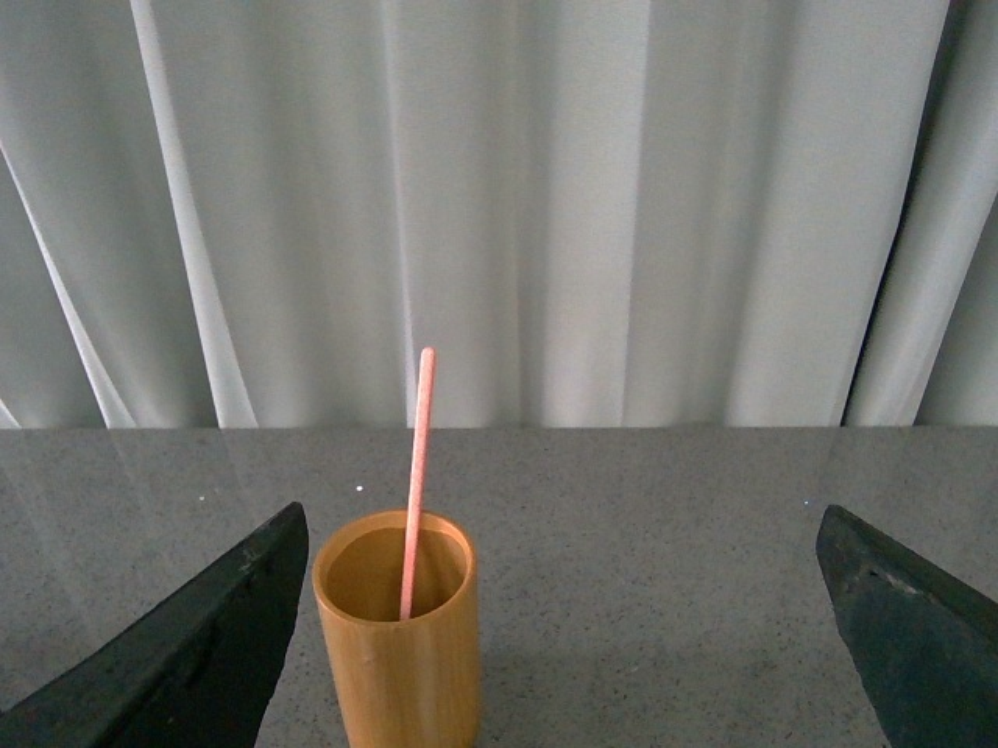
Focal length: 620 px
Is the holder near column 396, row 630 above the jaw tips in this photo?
No.
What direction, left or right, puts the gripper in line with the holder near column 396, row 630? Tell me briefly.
The holder? left.
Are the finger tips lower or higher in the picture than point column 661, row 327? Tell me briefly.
The finger tips are lower in the picture.
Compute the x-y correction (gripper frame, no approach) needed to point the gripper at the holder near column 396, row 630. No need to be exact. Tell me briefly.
The gripper should go 0.05m to the left and 0.16m down.
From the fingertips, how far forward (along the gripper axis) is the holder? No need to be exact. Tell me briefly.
Something like 0.10m.
